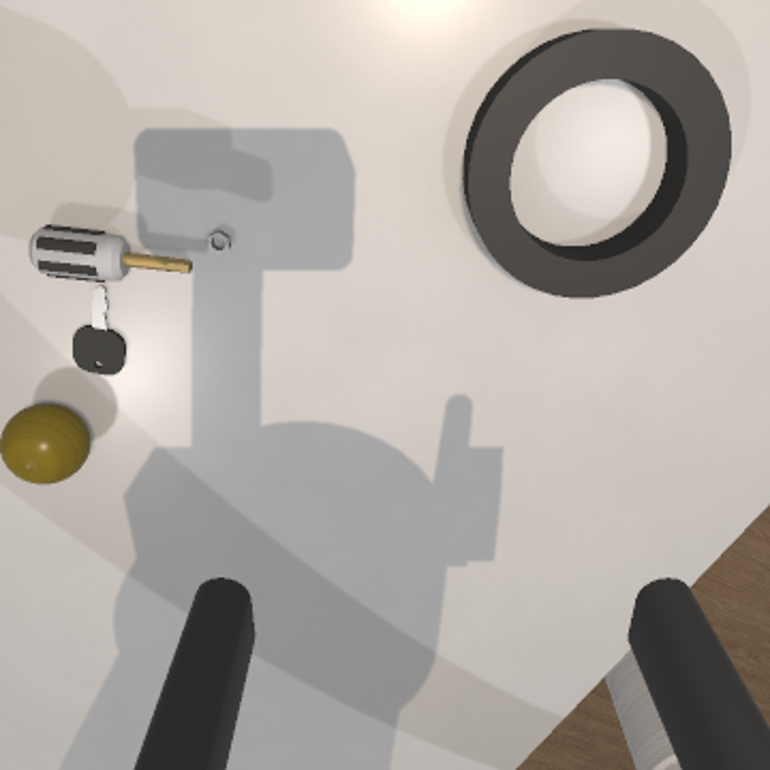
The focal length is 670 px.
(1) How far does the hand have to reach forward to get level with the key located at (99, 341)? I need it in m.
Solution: About 0.235 m
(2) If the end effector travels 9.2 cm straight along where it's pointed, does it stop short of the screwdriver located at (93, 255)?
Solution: Yes
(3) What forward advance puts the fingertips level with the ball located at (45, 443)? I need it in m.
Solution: About 0.201 m
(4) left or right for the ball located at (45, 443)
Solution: Left
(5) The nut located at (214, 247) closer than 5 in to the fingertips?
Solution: No
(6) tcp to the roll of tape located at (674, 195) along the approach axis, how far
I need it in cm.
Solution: About 21.7 cm
